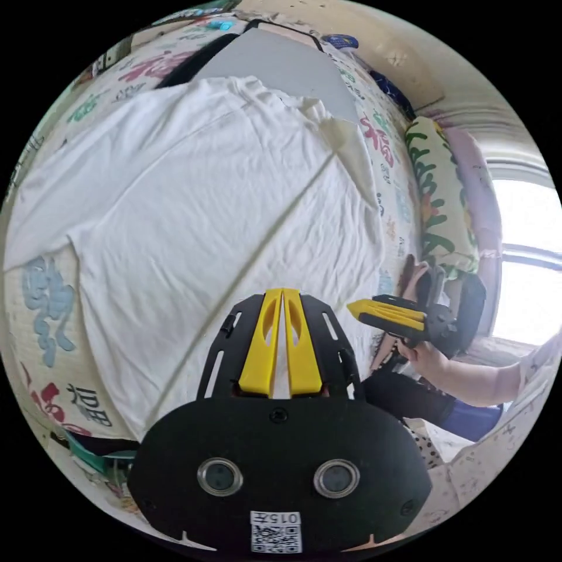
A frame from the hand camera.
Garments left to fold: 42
1. The spot at <267, 378> is how far from the camera? [inches]
2.5 inches
2. Tell me the distance from the viewpoint to the white long sleeve shirt at pixel <205, 175>. [inches]
5.2 inches
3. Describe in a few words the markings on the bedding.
Colourful Chinese-style characters
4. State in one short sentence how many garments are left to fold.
There are 42 garments left to fold.
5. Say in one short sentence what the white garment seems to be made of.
The white garment seems to be made of soft fabric.
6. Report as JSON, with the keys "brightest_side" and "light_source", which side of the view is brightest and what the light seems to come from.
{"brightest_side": "right", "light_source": "window"}
